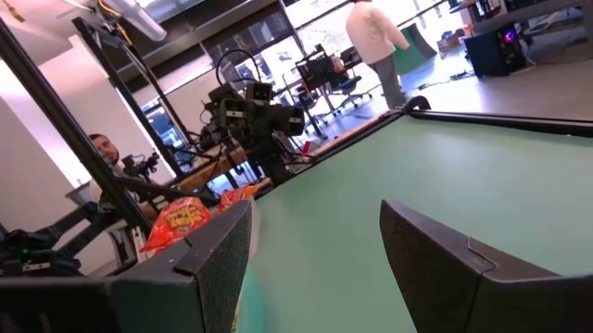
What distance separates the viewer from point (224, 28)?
12.336 feet

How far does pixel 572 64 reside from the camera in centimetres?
237.4

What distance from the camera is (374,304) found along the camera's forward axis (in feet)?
0.991

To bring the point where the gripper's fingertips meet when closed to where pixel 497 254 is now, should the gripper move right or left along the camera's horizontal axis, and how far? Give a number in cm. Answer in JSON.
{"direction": "right", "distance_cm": 3.6}

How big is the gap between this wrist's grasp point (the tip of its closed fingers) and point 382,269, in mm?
264

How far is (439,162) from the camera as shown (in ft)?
1.578

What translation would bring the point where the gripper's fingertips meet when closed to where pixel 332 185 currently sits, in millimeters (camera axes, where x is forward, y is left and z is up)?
(499, -61, -16)

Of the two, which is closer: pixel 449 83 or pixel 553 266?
pixel 553 266

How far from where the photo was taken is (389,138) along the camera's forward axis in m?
0.676

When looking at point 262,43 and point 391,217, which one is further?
point 262,43

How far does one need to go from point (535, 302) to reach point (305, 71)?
3.778m

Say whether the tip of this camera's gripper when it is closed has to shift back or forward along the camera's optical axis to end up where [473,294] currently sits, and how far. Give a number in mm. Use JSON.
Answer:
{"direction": "back", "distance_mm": 45}

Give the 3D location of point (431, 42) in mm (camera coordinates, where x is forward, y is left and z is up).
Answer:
(3918, -1759, 1646)

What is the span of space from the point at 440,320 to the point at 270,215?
1.854 feet

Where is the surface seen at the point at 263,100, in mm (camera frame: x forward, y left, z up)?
(637, 68, 143)

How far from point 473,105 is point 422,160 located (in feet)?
8.189

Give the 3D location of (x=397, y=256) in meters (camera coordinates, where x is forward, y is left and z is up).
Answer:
(0.096, -0.032, -0.028)

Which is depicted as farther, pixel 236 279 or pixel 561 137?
pixel 561 137

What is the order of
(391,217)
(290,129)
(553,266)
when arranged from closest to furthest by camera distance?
(391,217) < (553,266) < (290,129)

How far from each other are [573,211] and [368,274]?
0.206m

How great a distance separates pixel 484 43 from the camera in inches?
118.62

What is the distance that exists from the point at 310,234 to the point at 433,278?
41.1 cm

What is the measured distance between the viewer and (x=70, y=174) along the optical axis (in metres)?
2.476

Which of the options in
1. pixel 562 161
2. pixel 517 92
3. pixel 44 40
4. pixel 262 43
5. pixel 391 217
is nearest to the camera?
pixel 391 217

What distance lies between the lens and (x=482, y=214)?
1.113 feet

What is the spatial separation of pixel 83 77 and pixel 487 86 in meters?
3.786

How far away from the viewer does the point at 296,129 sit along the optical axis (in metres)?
0.679
